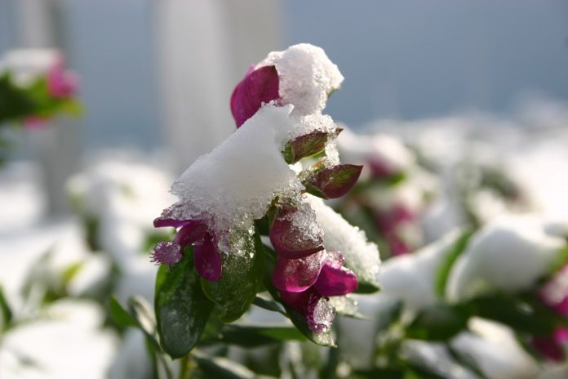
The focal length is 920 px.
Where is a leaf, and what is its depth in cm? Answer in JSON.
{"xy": [180, 307], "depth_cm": 23.9}
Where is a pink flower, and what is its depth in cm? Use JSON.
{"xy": [313, 285], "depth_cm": 23.1}
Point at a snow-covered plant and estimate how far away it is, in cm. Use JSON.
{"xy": [264, 216], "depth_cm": 22.9}
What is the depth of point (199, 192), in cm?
21.7
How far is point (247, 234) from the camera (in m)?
0.226
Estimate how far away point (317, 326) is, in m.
0.226
